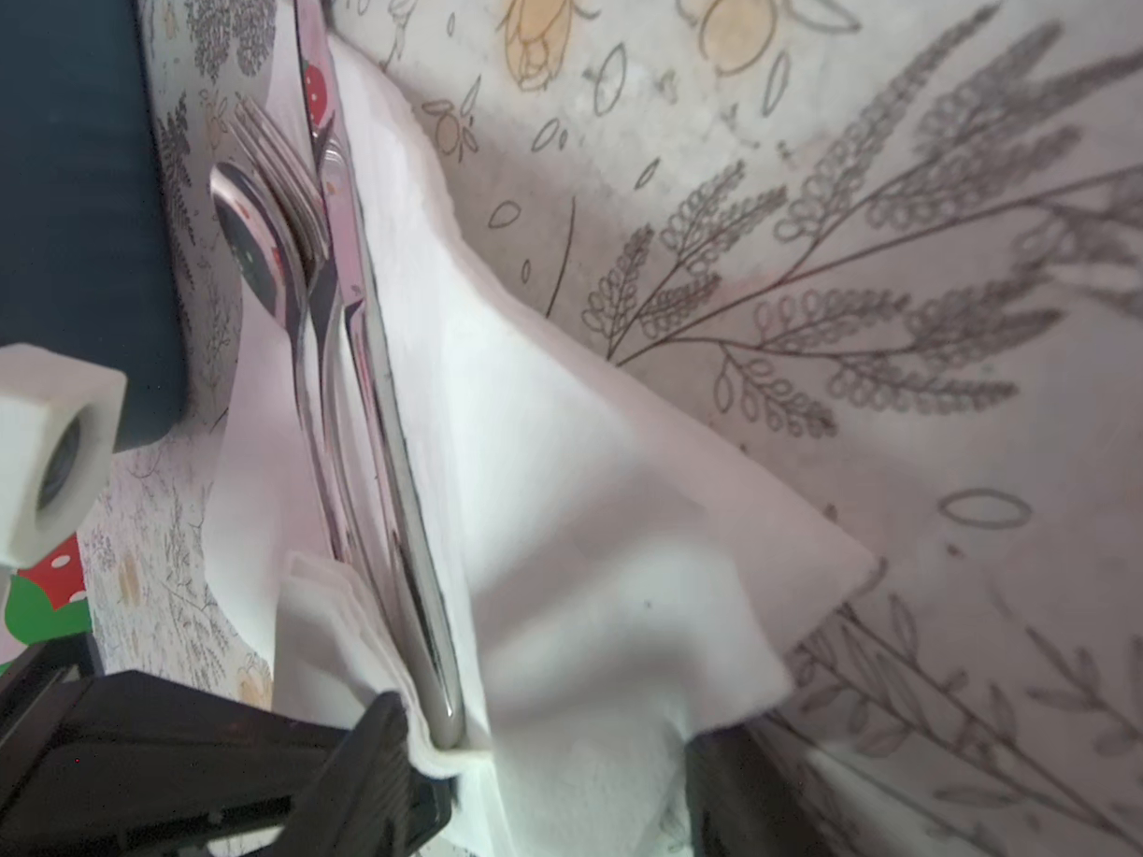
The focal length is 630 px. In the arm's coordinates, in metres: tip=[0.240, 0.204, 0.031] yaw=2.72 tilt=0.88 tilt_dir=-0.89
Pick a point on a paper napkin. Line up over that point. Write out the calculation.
Paper napkin: pixel (584, 506)
Spot straight below the gripper: (606, 689)
Gap right in the picture ~ -0.003 m
Gap up in the picture ~ 0.029 m
Picture right, in the arm's axes = (cos(yaw), sin(yaw)) = (cos(2.72), sin(2.72)) = (-0.912, 0.409)
Picture up, in the arm's axes = (-sin(yaw), cos(yaw)) = (-0.409, -0.912)
Move = gap right * picture right + gap up * picture up = -0.003 * (-0.912, 0.409) + 0.029 * (-0.409, -0.912) = (-0.009, -0.028) m
New position = tip + move = (0.240, 0.204) + (-0.009, -0.028) = (0.231, 0.176) m
Distance to move = sqrt((-0.009)**2 + (-0.028)**2) = 0.029 m
Lined up before the move (within 0.02 m)? 0.029 >= 0.02, so no
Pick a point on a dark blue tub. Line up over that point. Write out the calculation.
Dark blue tub: pixel (50, 146)
Spot straight below the gripper: (606, 689)
Gap right in the picture ~ -0.235 m
Gap up in the picture ~ 0.114 m
Picture right, in the arm's axes = (cos(yaw), sin(yaw)) = (cos(2.72), sin(2.72)) = (-0.912, 0.409)
Picture up, in the arm's axes = (-sin(yaw), cos(yaw)) = (-0.409, -0.912)
Move = gap right * picture right + gap up * picture up = -0.235 * (-0.912, 0.409) + 0.114 * (-0.409, -0.912) = (0.168, -0.200) m
New position = tip + move = (0.240, 0.204) + (0.168, -0.200) = (0.408, 0.004) m
Distance to move = sqrt(0.168**2 + (-0.200)**2) = 0.261 m
Lined up before the move (within 0.02 m)? 0.261 >= 0.02, so no
